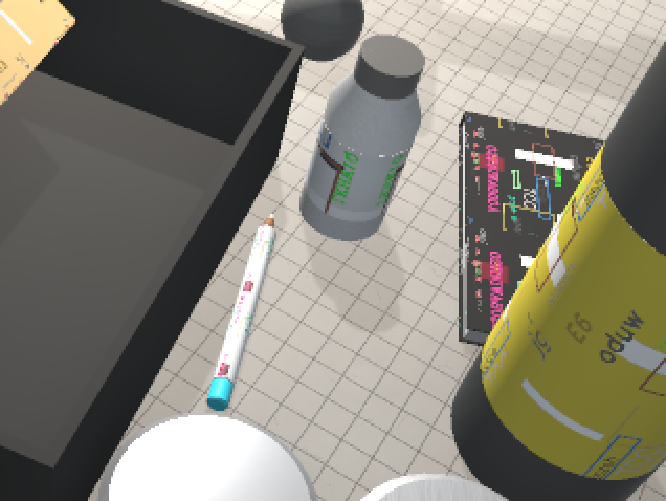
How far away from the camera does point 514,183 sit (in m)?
0.555

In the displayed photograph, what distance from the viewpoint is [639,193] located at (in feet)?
1.050

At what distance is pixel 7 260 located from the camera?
1.477 ft

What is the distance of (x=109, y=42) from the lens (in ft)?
1.692

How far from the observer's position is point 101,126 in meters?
0.525
